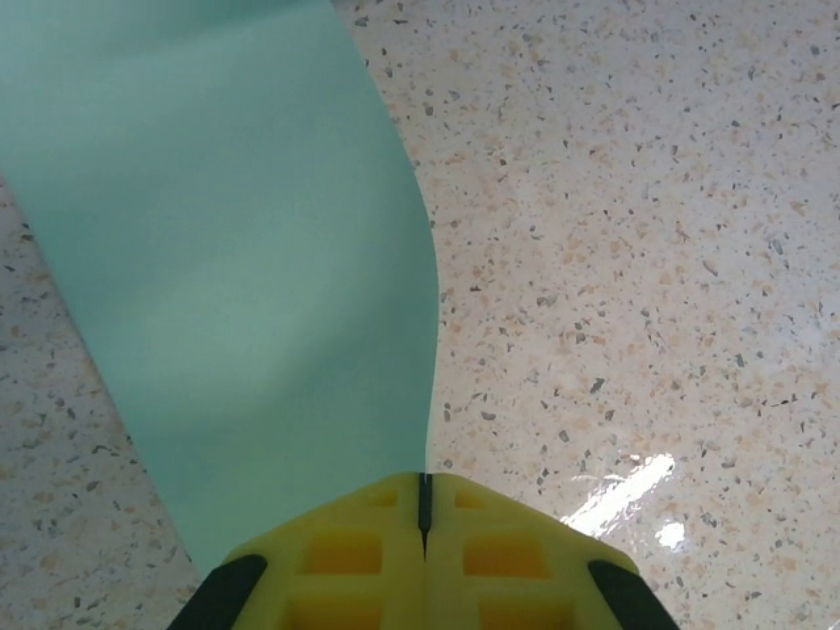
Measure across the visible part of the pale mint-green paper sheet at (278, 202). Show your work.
True size ≈ 10.0 cm
Endpoints: (68, 305), (401, 143)
Size in the image = √((401 - 68)² + (305 - 143)²) = 370 px
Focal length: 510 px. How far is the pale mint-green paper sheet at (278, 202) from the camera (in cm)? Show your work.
Depth = focal length × true size / size in the image = 510 × 10.0 / 370 = 13.8 cm
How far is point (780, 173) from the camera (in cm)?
17.1
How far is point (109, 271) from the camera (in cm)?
13.4
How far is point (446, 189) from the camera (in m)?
0.152
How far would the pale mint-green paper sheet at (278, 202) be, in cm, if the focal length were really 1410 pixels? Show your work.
Depth = focal length × true size / size in the image = 1410 × 10.0 / 370 = 38.1 cm
